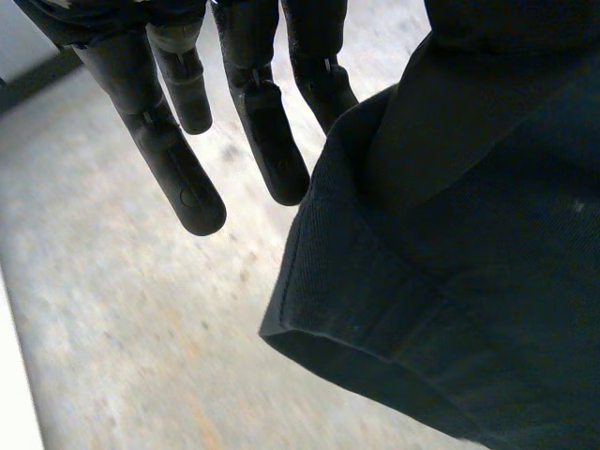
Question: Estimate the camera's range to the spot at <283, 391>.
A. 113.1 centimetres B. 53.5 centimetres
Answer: B

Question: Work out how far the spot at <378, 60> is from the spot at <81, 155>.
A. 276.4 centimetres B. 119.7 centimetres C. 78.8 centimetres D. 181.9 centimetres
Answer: C

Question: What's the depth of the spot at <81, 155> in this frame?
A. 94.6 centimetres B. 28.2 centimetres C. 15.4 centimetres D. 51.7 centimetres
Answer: A

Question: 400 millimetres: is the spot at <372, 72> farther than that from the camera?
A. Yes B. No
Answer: A

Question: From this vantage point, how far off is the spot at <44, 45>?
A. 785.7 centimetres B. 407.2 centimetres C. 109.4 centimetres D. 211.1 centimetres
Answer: C

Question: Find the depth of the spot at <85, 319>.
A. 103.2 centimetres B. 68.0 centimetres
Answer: B

